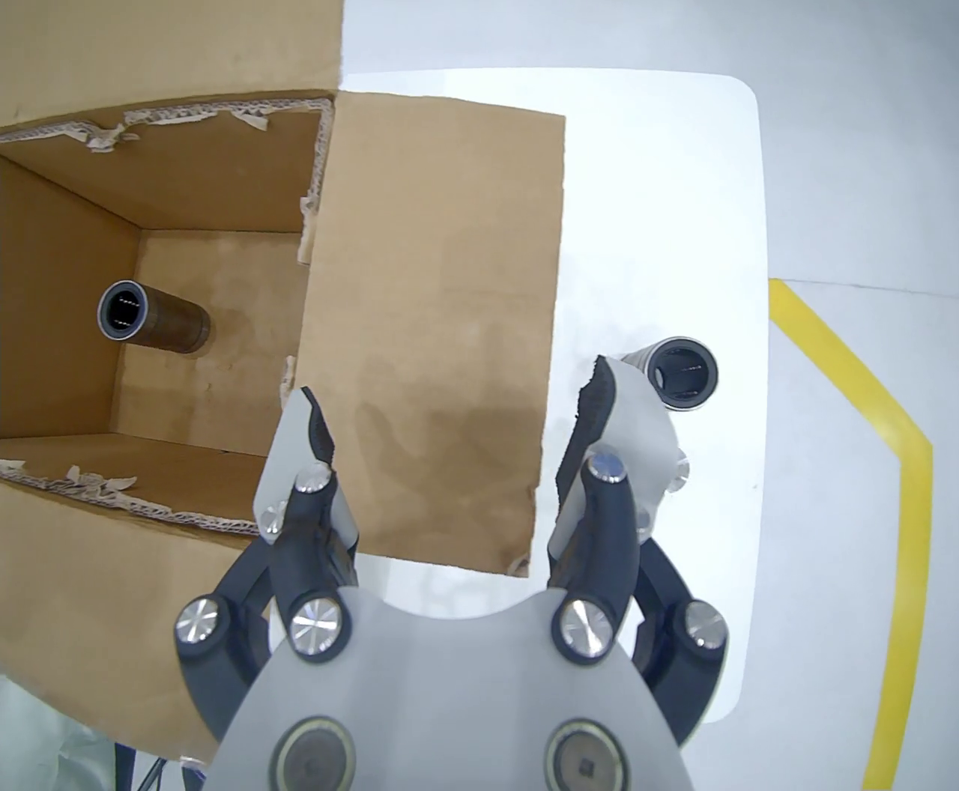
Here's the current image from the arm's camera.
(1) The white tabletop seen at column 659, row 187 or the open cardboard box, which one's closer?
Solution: The open cardboard box.
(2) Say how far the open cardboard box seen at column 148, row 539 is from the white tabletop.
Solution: 45.0 cm.
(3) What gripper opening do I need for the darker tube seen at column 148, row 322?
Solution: 4.9 cm.
